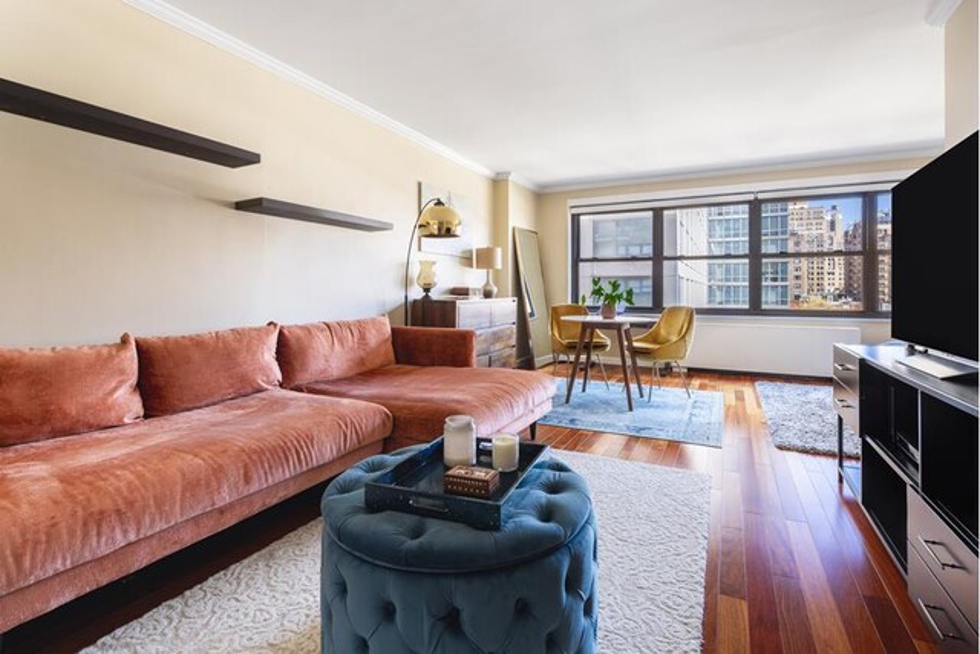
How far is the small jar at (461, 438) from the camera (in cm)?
146.8
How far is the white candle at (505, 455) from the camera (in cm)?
141.4
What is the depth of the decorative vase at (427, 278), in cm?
438.3
